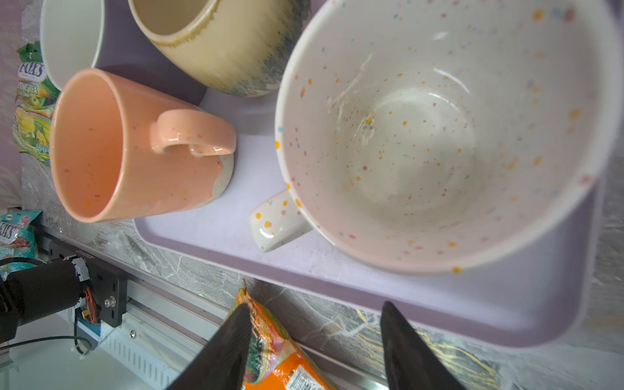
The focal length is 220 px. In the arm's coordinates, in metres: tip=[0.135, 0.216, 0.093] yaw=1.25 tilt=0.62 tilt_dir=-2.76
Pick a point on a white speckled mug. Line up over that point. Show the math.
White speckled mug: pixel (449, 109)
Going straight down, the gripper lands at: (354, 259)
Offset right in the image ~ 0.060 m
Offset up in the image ~ 0.094 m
Image right, in the arm's axes = (cos(yaw), sin(yaw)) = (cos(1.25), sin(1.25)) = (0.315, 0.949)
Image up, in the arm's axes = (-sin(yaw), cos(yaw)) = (-0.949, 0.315)
Move = offset right * image right + offset up * image up = 0.060 * (0.315, 0.949) + 0.094 * (-0.949, 0.315) = (-0.070, 0.087) m
Goal = tip + move = (0.135, 0.216) + (-0.070, 0.087) = (0.065, 0.303) m
Distance to move = sqrt((-0.070)**2 + 0.087**2) = 0.112 m
Lined up already (within 0.02 m)? 0.112 >= 0.02, so no
